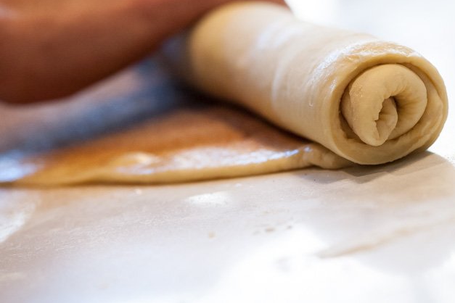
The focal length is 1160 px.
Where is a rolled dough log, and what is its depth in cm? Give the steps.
Location: (319, 82)
Endpoints: (189, 38), (441, 123)
Apparent size = √((441 - 189)² + (123 - 38)²) = 266 px
Actual size ≈ 14.0 cm
Distance from the camera = focal length × actual size / apparent size = 1160 × 14.0 / 266 = 61.1 cm
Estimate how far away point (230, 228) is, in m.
0.572
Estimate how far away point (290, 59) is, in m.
0.645
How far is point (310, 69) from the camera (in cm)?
62.0
